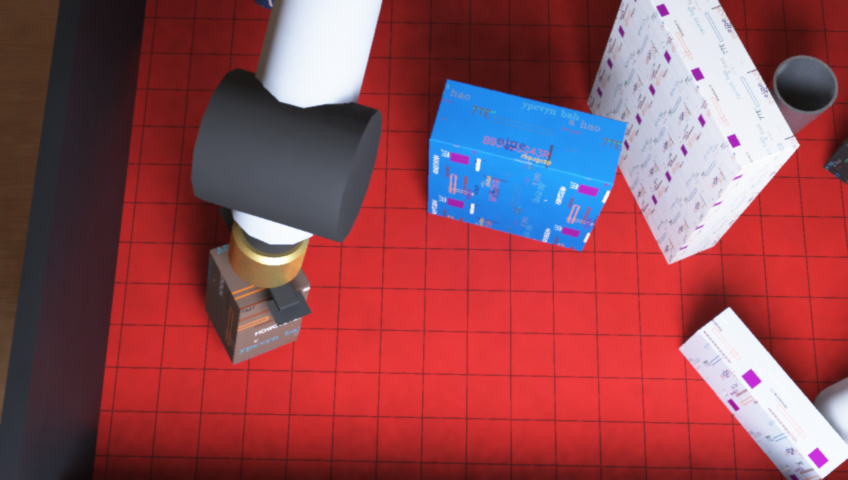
**How far is the cup at <803, 90> from where the picture was taken?
a: 82.4 cm
b: 40.5 cm
c: 57.7 cm
d: 117.5 cm**
d: 117.5 cm

**Say the depth of the box at <521, 164>.
a: 66.8 cm
b: 98.3 cm**
b: 98.3 cm

**Looking at this photo, what's the depth of the spot at <637, 277>?
a: 52.5 cm
b: 115.5 cm**
b: 115.5 cm

**Please tell me the depth of the spot at <781, 407> as seen from the camera.
a: 331.8 cm
b: 224.5 cm
c: 151.8 cm
d: 102.7 cm**
d: 102.7 cm

**How far off is the spot at <751, 292> from the box at <521, 164>?
a: 33.2 cm
b: 6.9 cm
c: 3.1 cm
d: 15.1 cm**
a: 33.2 cm

**How far is the spot at <751, 292> from where the picture was taken?
a: 342.1 cm
b: 198.3 cm
c: 115.0 cm**
c: 115.0 cm

**The spot at <356, 90> — depth?
a: 55.6 cm
b: 36.1 cm
c: 85.7 cm**
c: 85.7 cm

